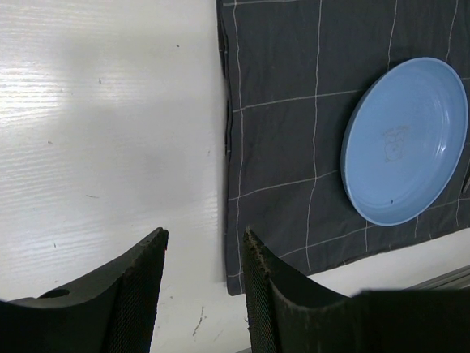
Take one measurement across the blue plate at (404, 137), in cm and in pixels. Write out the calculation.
Actual size ≈ 19.5 cm
Opposite edges: (368, 220), (440, 61)
Size in pixels = √((440 - 368)² + (220 - 61)²) = 175 px
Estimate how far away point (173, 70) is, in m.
0.275
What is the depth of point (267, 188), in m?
0.343
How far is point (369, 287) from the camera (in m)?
0.476
